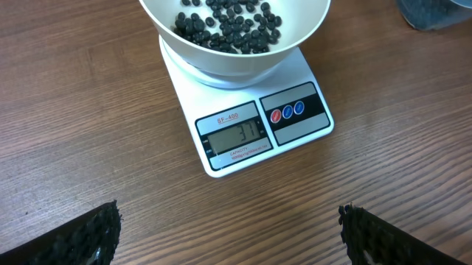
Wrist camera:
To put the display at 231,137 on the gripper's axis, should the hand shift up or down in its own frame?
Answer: down
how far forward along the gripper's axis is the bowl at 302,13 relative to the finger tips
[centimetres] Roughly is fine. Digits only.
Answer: 20
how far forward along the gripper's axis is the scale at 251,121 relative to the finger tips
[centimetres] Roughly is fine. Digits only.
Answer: 16
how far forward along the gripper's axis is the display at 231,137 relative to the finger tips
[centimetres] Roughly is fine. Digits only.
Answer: 15
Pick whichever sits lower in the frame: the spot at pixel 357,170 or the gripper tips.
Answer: the gripper tips
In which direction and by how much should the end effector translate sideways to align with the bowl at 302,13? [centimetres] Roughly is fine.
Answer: 7 right
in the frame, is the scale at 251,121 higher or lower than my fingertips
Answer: higher
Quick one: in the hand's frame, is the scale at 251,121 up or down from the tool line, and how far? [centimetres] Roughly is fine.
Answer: 3 down
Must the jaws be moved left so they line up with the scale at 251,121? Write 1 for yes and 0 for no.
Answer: 0
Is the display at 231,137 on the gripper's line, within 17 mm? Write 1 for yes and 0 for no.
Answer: 0
